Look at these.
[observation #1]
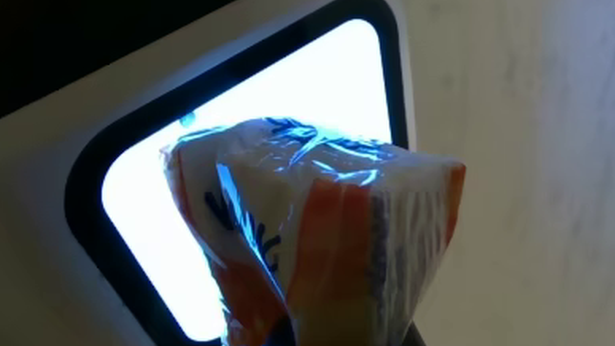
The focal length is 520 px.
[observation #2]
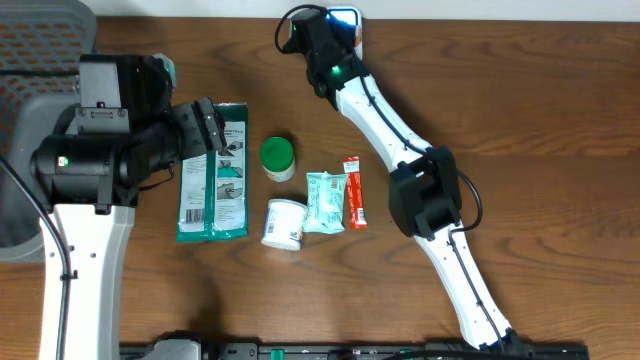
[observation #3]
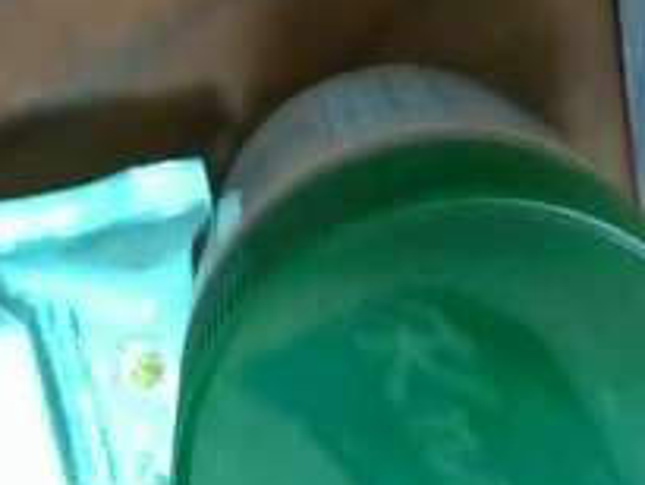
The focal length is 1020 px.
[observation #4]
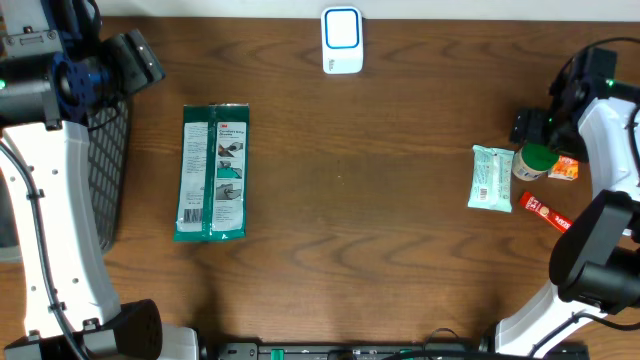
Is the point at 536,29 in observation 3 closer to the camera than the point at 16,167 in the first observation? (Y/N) N
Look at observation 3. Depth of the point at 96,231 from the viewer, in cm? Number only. 17.0
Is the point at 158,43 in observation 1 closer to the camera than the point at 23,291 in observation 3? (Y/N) Y
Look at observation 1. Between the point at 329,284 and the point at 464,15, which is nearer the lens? point at 329,284
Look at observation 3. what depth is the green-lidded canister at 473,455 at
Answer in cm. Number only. 11.2
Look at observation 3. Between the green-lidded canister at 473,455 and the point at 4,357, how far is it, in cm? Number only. 8.3
